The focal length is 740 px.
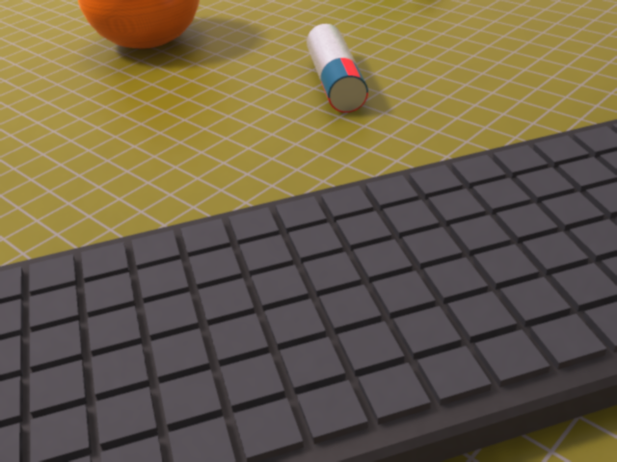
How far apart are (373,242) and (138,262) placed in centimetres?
8.6

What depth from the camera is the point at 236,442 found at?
209mm

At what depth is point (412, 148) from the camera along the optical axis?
0.352 m

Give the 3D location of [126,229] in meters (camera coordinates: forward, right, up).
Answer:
(0.318, -0.078, 0.001)

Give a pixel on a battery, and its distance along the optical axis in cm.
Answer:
[336,68], 38.0 cm

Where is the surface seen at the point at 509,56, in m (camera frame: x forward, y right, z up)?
(0.422, 0.114, 0.099)

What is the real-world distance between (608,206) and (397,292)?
0.092 metres

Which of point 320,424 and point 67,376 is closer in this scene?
point 320,424

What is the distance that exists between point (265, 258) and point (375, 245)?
4.0 centimetres

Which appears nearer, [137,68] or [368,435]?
[368,435]

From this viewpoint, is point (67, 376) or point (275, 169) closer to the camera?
point (67, 376)

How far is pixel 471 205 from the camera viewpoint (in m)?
0.284

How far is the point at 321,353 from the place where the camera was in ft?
0.752

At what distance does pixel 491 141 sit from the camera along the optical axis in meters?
0.352

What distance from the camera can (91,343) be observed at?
0.790ft

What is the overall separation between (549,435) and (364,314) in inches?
2.61

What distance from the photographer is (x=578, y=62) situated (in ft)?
1.344

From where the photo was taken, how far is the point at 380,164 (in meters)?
0.343
